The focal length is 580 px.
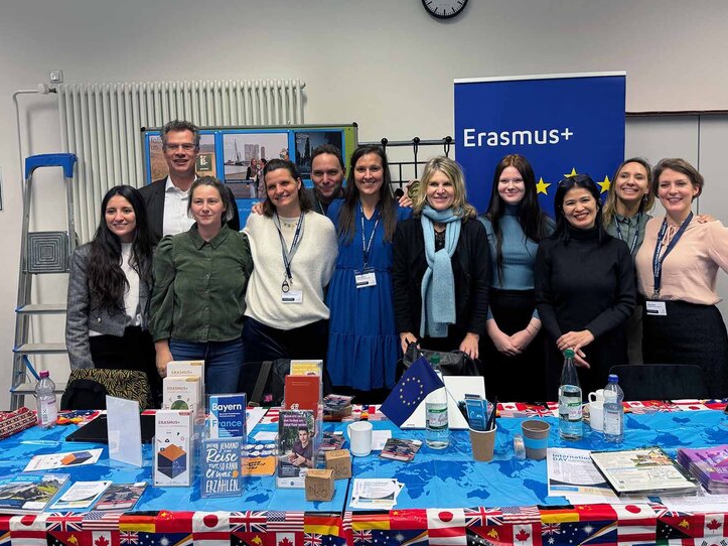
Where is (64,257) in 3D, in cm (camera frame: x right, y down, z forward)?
(-214, -11, 422)

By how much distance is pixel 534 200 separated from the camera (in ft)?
9.27

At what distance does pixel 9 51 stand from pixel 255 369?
12.1ft

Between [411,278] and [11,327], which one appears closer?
[411,278]

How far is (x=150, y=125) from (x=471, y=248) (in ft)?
9.26

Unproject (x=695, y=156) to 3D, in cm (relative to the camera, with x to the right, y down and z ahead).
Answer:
(226, -80, 384)

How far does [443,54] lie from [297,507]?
367cm

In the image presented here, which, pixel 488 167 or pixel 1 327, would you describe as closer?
pixel 488 167

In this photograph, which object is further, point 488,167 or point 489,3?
point 489,3

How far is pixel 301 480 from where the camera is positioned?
1552 mm

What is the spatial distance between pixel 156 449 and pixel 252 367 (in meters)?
0.84

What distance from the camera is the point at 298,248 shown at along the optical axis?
108 inches

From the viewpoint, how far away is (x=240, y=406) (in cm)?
177

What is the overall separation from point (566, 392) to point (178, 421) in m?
1.17

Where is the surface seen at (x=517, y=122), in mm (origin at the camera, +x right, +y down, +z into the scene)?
(935, -919, 3474)

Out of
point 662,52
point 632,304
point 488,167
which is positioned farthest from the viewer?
point 662,52

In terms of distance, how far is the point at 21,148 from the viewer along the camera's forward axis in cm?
451

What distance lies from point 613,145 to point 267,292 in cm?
225

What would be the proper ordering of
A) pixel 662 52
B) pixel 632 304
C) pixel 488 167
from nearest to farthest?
1. pixel 632 304
2. pixel 488 167
3. pixel 662 52

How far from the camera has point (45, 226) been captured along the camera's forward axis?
4.59 meters

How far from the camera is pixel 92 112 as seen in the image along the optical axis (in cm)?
436

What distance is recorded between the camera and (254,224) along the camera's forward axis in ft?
9.32

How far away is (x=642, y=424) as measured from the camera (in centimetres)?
189
